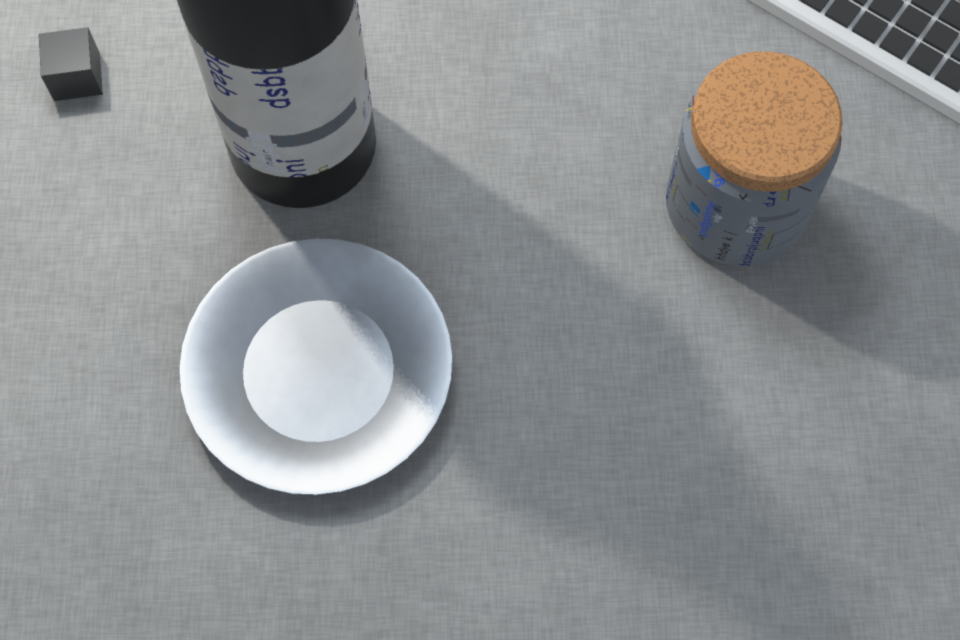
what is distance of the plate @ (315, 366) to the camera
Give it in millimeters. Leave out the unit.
838
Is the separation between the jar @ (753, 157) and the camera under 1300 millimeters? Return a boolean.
True
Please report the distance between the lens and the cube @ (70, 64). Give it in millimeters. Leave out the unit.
880
